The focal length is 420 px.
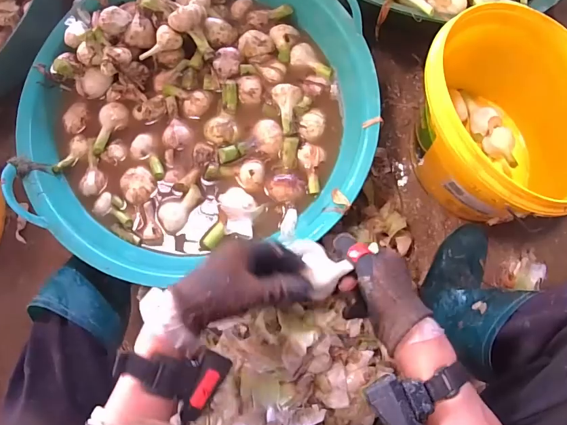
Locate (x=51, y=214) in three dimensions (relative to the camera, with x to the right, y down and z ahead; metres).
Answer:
(-0.332, -0.009, 0.540)

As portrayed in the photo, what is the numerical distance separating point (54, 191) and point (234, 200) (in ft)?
0.93

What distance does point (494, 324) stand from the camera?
39.5cm

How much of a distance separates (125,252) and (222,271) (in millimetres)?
268

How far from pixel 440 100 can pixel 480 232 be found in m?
0.28

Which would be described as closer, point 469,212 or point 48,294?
point 48,294

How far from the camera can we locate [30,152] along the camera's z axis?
0.58 meters

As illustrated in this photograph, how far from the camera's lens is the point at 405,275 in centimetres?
38.2

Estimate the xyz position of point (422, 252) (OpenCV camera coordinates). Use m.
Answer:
(0.226, 0.057, 0.652)

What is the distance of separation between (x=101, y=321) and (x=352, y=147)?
0.40 metres

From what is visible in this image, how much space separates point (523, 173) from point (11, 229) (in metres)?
0.99

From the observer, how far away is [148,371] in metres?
0.31

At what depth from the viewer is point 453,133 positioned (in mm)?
422

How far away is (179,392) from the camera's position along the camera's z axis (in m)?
0.34

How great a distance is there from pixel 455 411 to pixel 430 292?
262mm

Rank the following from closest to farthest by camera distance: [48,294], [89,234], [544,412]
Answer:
[544,412]
[48,294]
[89,234]

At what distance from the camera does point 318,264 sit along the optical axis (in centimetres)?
42.5

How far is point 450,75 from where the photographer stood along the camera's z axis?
25.34 inches

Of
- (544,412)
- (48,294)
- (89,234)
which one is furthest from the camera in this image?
(89,234)

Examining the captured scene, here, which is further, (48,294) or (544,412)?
(48,294)

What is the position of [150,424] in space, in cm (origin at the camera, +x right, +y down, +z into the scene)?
(-10.7, 17.2, 29.8)

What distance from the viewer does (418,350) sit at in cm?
34.3
